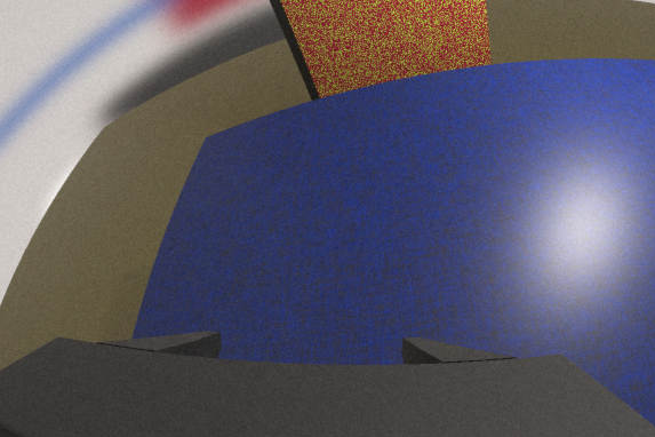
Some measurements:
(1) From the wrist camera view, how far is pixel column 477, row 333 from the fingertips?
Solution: around 35.2 cm
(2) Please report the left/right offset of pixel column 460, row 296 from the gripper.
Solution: right: 17.8 cm
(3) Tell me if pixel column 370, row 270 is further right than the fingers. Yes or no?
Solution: yes
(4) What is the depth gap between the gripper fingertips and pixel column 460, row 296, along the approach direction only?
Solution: around 31.7 cm
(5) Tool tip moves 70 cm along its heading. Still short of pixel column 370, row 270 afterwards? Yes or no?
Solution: no
